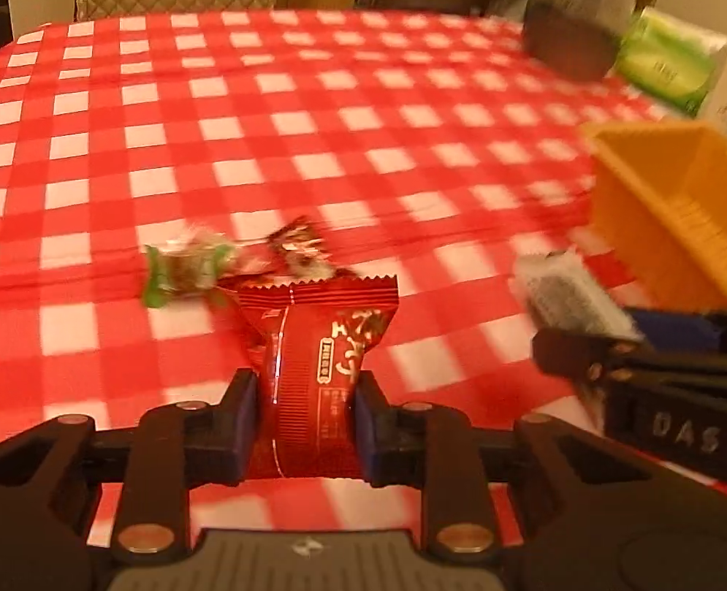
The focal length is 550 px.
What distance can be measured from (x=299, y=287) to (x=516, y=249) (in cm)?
21.0

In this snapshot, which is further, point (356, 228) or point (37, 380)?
point (356, 228)

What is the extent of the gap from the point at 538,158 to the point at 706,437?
1.129ft

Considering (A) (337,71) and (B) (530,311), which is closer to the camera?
(B) (530,311)

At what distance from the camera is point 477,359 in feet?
0.889

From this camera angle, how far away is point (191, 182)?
31.8 centimetres

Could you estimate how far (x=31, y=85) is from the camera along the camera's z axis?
359mm

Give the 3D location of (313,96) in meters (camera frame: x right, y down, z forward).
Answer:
(-0.038, -0.157, 0.412)

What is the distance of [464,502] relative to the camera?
72mm

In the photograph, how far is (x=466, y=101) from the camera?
46.3 centimetres

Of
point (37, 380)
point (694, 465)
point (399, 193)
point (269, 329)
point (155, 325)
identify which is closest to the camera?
point (694, 465)

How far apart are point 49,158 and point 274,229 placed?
0.165 m

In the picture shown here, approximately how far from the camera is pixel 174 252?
26.9 centimetres

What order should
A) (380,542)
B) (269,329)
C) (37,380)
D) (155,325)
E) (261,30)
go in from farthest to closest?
(261,30), (155,325), (37,380), (269,329), (380,542)

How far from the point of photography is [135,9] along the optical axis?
0.920 m

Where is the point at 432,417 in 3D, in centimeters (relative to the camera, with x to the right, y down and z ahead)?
(1.3, 2.4, 10.3)

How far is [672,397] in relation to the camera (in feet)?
0.396

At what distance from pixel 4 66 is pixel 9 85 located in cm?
4.8

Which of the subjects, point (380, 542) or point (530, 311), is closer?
point (380, 542)

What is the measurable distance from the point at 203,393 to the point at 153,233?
0.340ft

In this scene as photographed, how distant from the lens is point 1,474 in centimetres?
7.3

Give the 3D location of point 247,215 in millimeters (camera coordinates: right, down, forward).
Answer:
(-67, -46, 307)

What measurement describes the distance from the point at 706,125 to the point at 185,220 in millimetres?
445
